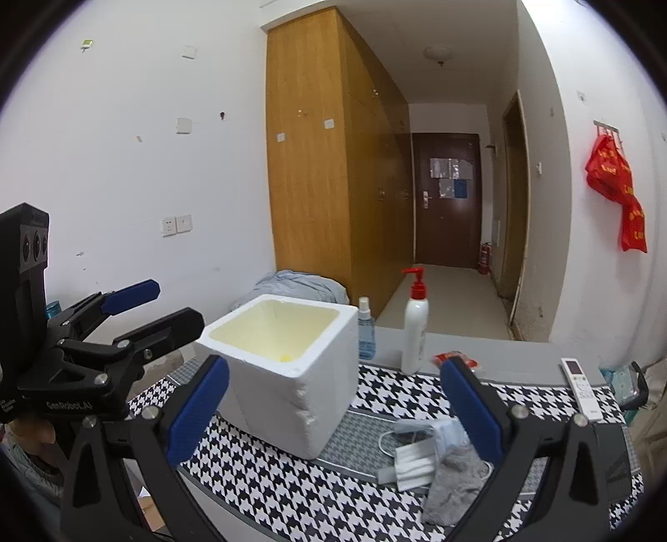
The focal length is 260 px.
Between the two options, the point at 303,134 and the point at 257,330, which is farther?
the point at 303,134

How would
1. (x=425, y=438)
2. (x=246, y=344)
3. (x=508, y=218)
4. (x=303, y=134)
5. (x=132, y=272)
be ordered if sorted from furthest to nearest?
1. (x=508, y=218)
2. (x=303, y=134)
3. (x=132, y=272)
4. (x=246, y=344)
5. (x=425, y=438)

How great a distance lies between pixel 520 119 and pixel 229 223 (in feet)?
8.421

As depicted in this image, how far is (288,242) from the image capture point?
1733 millimetres

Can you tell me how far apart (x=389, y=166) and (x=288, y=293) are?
5.299ft

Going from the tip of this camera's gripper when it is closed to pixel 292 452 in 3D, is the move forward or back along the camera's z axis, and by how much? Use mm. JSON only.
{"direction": "forward", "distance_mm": 159}

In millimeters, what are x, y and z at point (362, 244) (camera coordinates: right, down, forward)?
(195, -268, 1728)

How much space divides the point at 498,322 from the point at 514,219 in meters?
1.096

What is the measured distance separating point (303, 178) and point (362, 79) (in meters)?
0.967

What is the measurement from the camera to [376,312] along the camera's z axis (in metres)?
2.217

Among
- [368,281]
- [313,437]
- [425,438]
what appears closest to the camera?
[313,437]

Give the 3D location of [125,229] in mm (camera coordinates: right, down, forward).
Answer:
(-912, -235, 822)

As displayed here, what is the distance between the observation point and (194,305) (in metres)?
1.223

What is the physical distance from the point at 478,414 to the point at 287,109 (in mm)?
1824

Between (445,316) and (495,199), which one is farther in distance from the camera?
(495,199)

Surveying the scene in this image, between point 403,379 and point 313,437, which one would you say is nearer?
point 313,437

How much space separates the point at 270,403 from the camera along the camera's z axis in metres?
0.260

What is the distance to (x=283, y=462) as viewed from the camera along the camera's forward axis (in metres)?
0.282

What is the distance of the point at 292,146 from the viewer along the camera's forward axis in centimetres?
147.9

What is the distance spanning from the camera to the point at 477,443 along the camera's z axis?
66mm

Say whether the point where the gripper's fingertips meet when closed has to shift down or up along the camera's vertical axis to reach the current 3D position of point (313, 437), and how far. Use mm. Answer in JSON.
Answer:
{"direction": "down", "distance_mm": 150}

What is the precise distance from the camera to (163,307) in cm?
105.3

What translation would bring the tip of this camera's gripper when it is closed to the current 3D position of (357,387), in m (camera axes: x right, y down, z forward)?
(0.040, 0.142, 0.287)

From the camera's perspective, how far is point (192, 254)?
1.185 m

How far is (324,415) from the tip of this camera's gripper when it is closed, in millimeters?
207

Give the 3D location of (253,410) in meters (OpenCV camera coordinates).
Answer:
(-0.101, 0.160, 0.283)

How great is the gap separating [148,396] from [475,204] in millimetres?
3975
